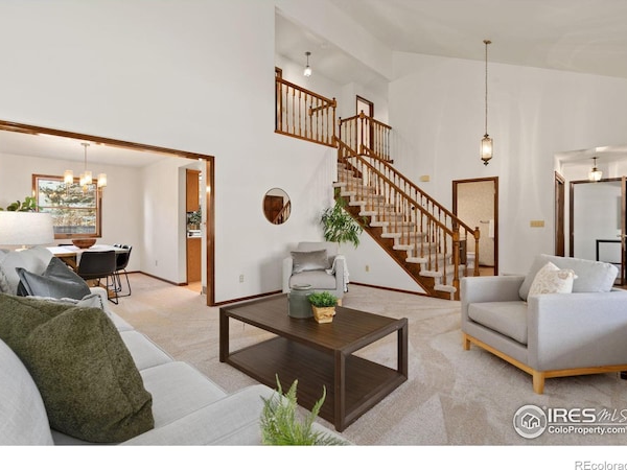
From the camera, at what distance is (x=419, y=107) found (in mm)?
7427

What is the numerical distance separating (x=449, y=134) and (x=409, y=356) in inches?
223

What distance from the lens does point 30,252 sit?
223cm

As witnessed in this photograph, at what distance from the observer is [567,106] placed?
5.66 meters

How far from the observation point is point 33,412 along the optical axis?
721 mm

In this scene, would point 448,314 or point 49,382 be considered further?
point 448,314

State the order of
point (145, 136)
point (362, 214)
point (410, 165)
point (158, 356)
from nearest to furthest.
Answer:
1. point (158, 356)
2. point (145, 136)
3. point (362, 214)
4. point (410, 165)

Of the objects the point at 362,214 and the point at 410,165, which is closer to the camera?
the point at 362,214

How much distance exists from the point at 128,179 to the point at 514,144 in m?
8.06

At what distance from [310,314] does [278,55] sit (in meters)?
6.69

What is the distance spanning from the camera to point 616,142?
525 centimetres

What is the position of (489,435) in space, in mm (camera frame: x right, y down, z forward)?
(908, 1034, 1720)

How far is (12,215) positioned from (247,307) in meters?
2.04

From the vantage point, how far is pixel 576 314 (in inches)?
84.2

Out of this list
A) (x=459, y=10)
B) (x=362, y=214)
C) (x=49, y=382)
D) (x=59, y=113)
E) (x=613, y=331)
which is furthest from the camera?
(x=362, y=214)

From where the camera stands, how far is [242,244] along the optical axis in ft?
15.7

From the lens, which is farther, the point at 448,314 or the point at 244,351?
the point at 448,314

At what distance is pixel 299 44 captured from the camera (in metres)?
6.82

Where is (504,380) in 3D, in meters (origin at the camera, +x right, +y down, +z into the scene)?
(1.32, 1.01, 2.30)

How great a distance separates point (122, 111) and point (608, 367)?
4796 mm

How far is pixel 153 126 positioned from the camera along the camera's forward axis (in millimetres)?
3806

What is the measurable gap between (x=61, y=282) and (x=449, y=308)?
13.3 ft

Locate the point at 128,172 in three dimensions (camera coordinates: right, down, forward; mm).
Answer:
(-4210, -1409, 7396)
